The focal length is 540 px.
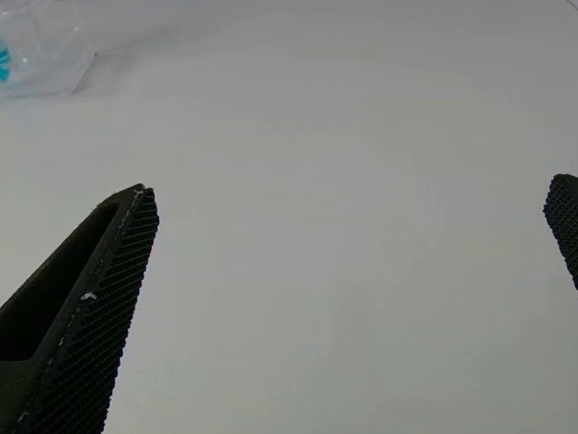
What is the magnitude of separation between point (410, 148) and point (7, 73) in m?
0.37

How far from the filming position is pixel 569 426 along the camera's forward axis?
23.3cm

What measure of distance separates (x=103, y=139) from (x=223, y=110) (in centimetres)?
10.1

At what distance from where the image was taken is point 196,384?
10.58 inches

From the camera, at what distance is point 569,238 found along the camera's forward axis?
0.11m

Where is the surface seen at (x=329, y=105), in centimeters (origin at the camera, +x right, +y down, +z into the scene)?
(3.4, -9.3, 44.9)

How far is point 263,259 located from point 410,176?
0.397ft

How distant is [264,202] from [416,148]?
122 mm

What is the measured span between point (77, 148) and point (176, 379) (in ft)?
0.78

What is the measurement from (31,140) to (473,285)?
0.36 meters

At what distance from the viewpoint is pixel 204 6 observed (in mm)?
642

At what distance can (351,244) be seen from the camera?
326 millimetres

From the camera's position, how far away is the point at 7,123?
472 millimetres

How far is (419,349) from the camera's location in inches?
10.56

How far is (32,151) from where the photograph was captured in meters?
0.44

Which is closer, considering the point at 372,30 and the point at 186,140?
the point at 186,140

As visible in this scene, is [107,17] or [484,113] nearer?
[484,113]

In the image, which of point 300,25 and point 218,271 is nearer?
point 218,271

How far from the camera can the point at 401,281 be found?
0.989 ft

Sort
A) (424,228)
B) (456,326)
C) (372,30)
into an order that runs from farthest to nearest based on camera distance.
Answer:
(372,30)
(424,228)
(456,326)

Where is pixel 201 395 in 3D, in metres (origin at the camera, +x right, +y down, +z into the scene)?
(-0.043, 0.088, 0.264)

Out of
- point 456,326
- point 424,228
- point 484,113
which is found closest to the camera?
point 456,326

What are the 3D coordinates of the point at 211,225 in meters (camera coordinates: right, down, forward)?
(-0.050, 0.006, 0.353)
